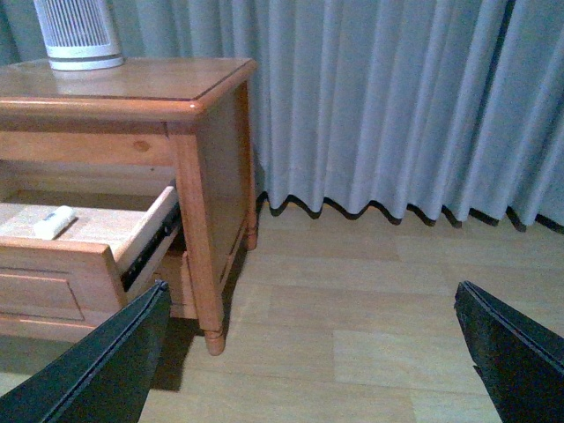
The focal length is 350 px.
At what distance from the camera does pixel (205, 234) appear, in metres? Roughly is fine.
Somewhere near 0.51 m.
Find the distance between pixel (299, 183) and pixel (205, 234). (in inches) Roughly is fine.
Around 25 in, point to point.
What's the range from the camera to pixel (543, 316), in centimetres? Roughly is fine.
Roughly 80 cm.
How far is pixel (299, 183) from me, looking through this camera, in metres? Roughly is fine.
Roughly 1.11 m from the viewpoint.
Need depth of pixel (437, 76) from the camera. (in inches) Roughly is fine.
Estimated at 35 in.
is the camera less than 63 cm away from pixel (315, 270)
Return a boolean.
false
